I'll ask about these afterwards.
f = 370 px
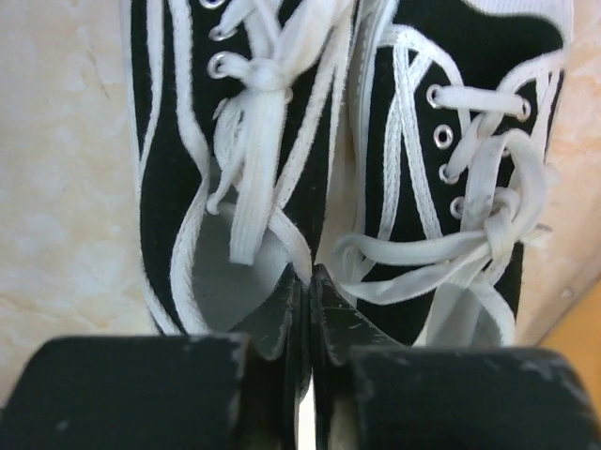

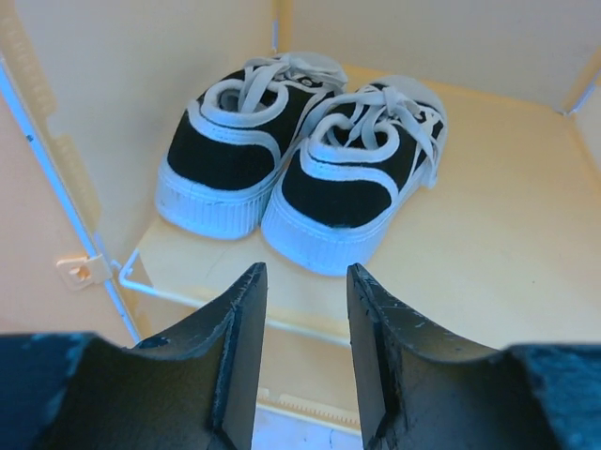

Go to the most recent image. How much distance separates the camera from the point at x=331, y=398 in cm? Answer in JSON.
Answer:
{"estimate_cm": 32.9}
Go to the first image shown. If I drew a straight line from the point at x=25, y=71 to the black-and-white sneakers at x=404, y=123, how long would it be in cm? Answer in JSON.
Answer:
{"estimate_cm": 16.6}
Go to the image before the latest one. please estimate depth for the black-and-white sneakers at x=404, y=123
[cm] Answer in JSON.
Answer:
{"estimate_cm": 13.5}
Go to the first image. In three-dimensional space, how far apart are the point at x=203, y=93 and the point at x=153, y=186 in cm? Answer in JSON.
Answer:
{"estimate_cm": 4.1}
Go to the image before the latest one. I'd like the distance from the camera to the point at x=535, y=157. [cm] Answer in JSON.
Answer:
{"estimate_cm": 13.2}
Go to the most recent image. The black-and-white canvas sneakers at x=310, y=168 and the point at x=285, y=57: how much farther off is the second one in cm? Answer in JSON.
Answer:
{"estimate_cm": 9.6}
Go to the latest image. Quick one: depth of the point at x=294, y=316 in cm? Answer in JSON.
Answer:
{"estimate_cm": 20.8}
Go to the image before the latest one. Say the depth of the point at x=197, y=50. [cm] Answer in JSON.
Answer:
{"estimate_cm": 13.2}
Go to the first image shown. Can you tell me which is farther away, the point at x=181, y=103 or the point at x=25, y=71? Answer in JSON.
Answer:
{"estimate": "point at x=25, y=71"}
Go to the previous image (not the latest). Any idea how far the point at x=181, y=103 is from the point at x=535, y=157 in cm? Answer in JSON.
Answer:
{"estimate_cm": 13.2}
